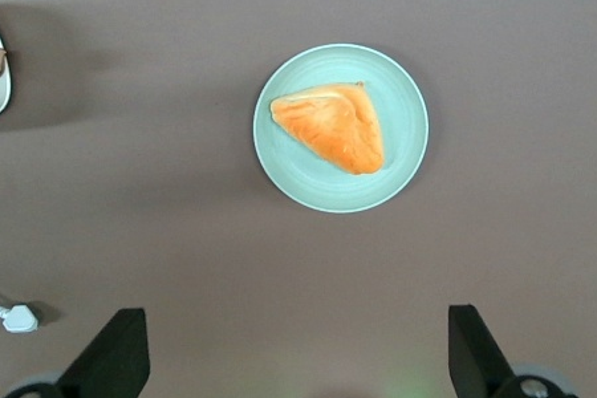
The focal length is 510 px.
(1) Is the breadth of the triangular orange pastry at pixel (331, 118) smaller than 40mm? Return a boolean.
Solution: False
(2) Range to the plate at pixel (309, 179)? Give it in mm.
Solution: 609
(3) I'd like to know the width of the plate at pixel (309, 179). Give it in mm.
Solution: 200
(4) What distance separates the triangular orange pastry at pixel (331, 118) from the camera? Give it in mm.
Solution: 557
